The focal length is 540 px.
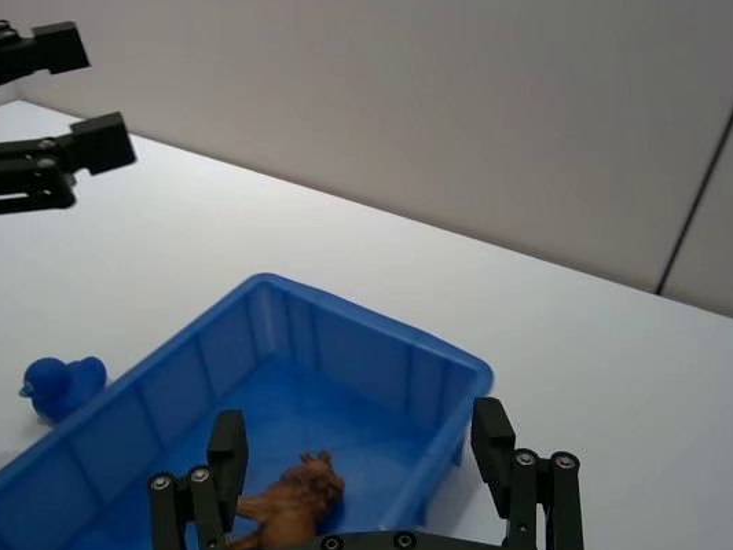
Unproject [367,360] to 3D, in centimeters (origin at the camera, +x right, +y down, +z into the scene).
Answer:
(0.1, 5.7, 35.8)

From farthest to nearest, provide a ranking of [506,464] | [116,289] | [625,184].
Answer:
[116,289], [625,184], [506,464]

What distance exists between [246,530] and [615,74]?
0.404m

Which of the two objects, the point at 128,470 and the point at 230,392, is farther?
the point at 230,392

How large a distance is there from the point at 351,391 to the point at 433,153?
25.9 cm

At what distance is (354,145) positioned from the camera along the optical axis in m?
0.573

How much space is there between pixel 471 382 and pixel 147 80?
581 millimetres

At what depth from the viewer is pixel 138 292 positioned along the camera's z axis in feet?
1.578

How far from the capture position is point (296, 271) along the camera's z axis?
50.3 centimetres

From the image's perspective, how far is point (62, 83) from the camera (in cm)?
77.0

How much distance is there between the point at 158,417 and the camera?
0.327 meters

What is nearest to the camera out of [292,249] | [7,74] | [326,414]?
[7,74]

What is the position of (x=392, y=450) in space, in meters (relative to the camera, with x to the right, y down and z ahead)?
(0.016, 0.112, 0.345)

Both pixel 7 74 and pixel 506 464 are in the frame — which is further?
pixel 7 74

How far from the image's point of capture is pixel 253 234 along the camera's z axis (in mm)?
552

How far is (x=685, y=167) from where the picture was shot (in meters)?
0.420

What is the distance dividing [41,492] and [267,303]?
17.6cm

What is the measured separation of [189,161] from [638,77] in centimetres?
50.0

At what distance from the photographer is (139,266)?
51.2cm

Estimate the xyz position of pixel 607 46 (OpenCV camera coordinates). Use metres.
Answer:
(0.176, -0.168, 0.405)

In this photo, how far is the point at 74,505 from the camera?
0.953 ft

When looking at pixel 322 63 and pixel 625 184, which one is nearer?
pixel 625 184

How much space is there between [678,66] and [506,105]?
0.416 feet
